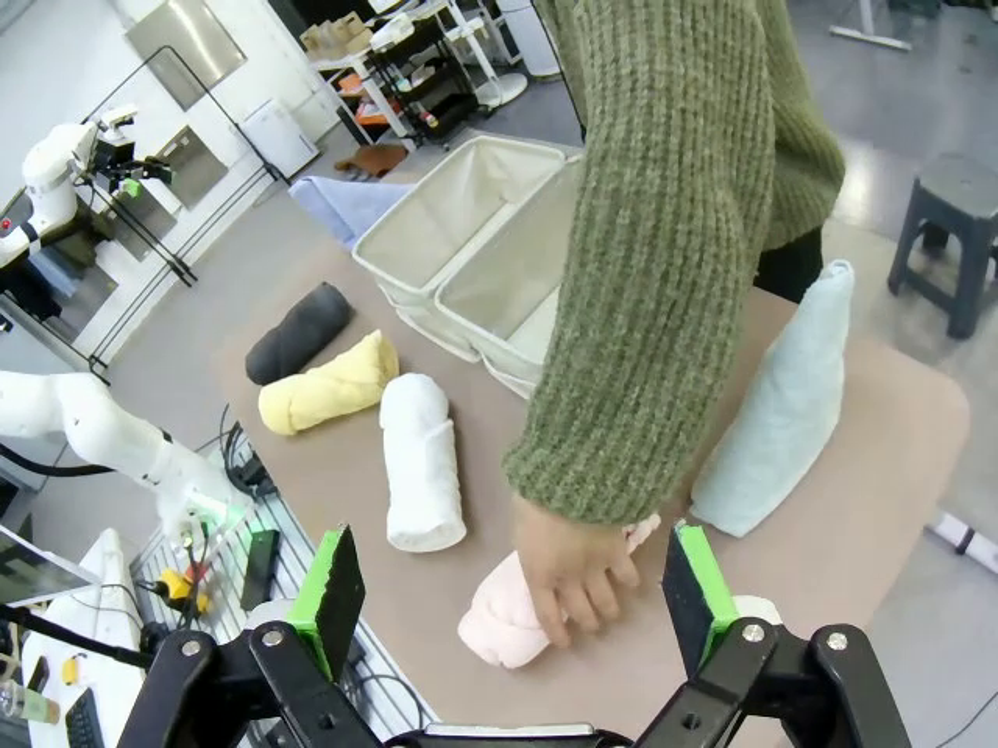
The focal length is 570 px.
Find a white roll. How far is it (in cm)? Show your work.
Location: (421, 458)
Edge pixels: (387, 465), (455, 460)
Apparent size = sqrt((455 - 387)^2 + (465 - 460)^2) = 68 px
True size ≈ 7.7 cm
Distance from the camera = focal length * true size / apparent size = 570 * 7.7 / 68 = 64.5 cm
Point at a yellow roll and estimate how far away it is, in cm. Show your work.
Location: (345, 385)
Edge pixels: (319, 366), (343, 414)
Apparent size = sqrt((343 - 319)^2 + (414 - 366)^2) = 54 px
True size ≈ 7.5 cm
Distance from the camera = focal length * true size / apparent size = 570 * 7.5 / 54 = 79.2 cm
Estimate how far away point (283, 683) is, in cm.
8.4
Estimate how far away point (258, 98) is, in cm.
371.4
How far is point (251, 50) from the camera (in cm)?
349.3
